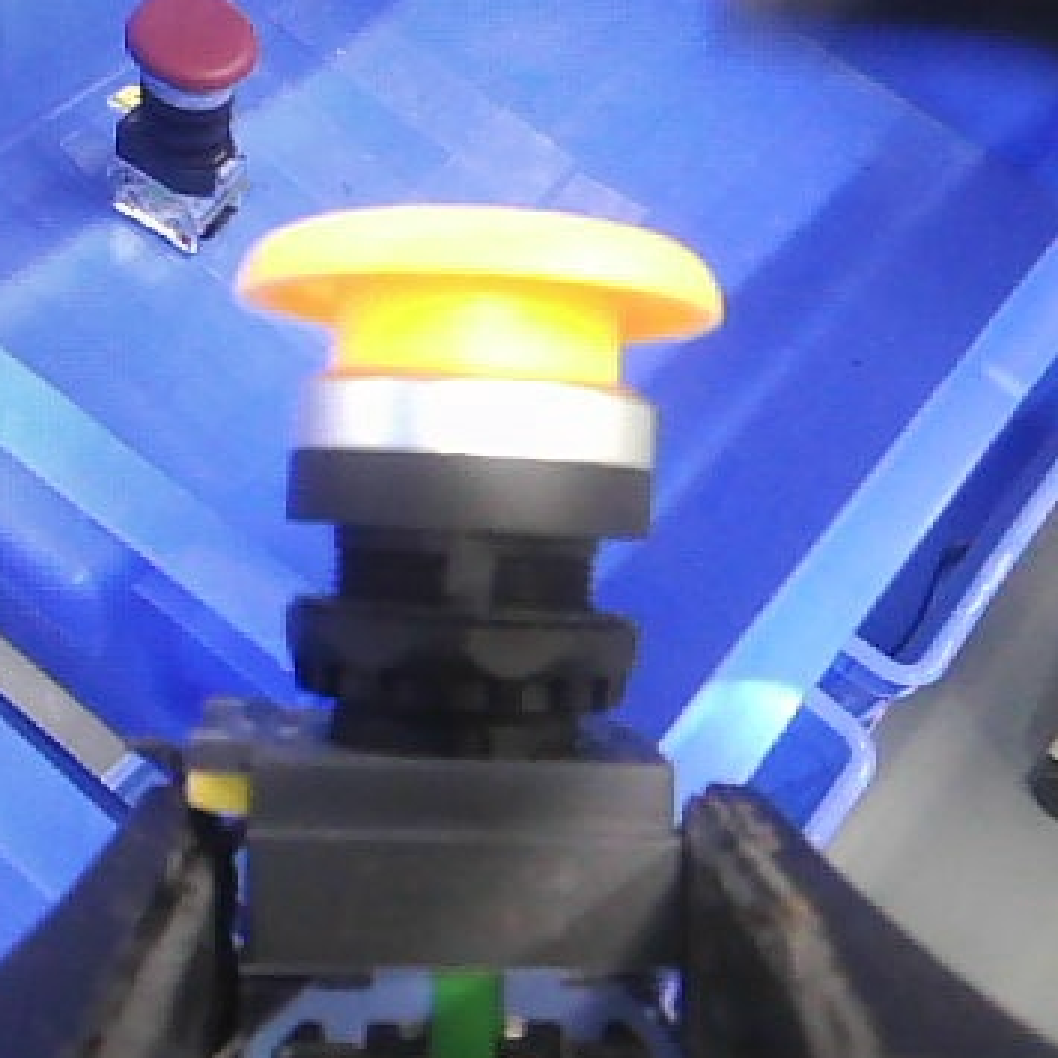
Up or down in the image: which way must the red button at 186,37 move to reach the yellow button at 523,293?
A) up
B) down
B
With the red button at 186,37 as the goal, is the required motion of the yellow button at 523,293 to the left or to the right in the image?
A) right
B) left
B
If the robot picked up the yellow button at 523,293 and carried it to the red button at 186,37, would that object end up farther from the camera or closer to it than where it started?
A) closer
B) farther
B
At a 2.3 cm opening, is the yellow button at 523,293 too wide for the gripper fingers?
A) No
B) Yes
A
